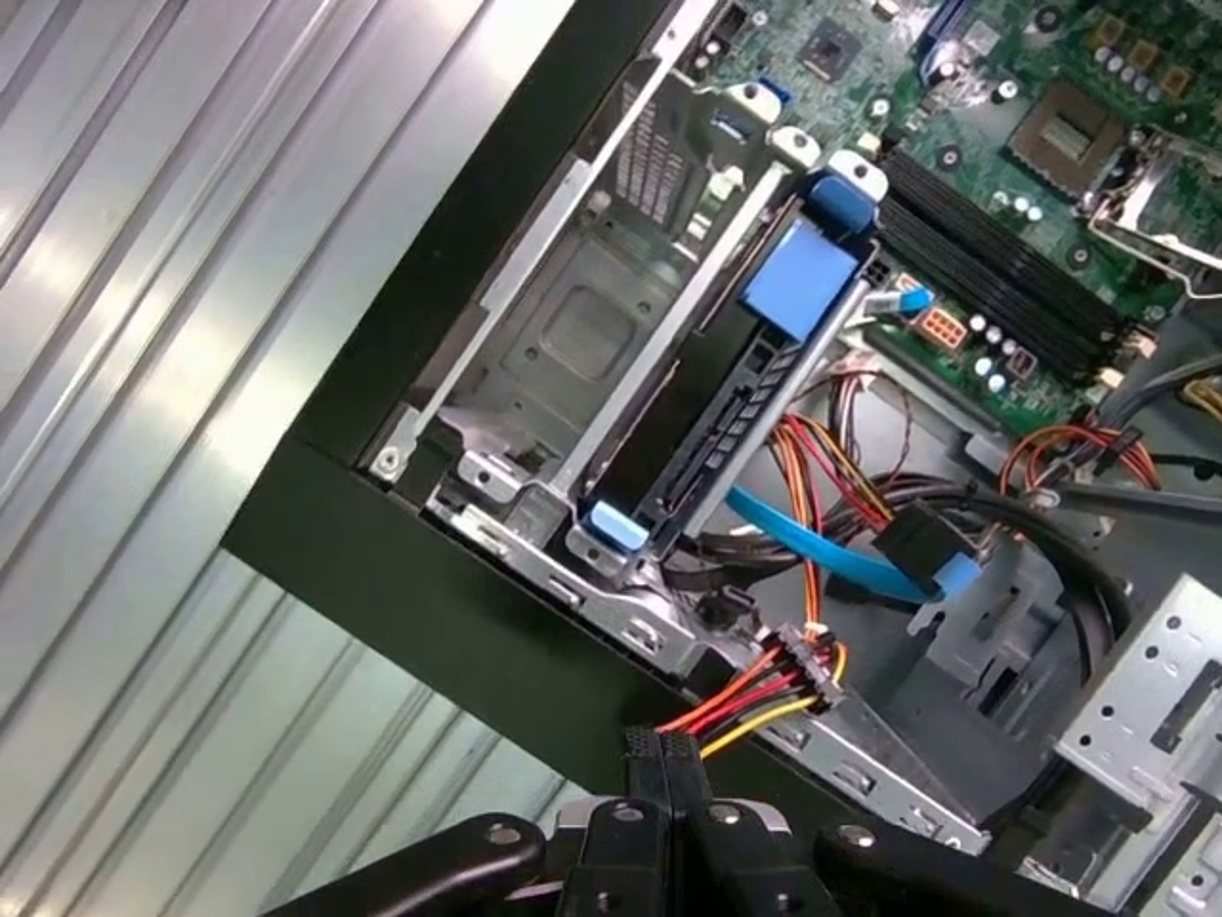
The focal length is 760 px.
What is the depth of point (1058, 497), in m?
0.313
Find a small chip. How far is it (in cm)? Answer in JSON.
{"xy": [829, 52], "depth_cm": 33.2}
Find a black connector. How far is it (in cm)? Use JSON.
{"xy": [919, 543], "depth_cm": 15.5}
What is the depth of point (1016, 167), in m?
0.338
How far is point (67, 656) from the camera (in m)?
0.364
